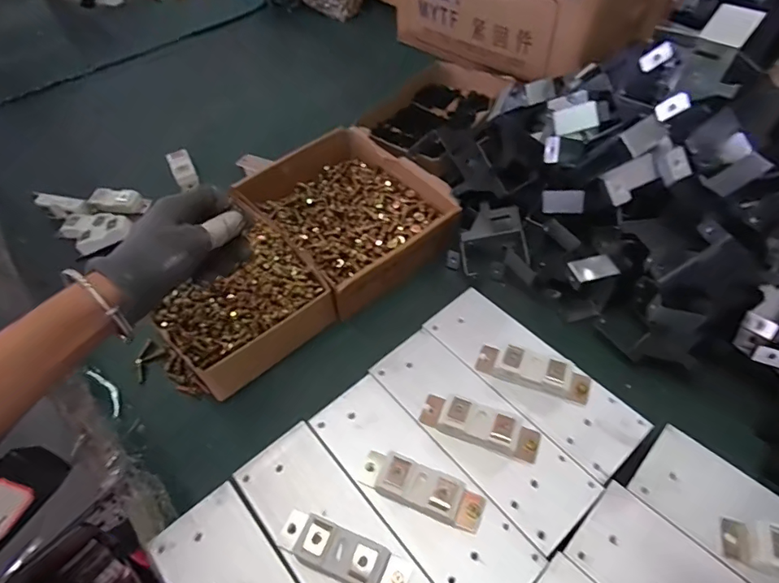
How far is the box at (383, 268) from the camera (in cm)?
55.1
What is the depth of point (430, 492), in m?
0.33
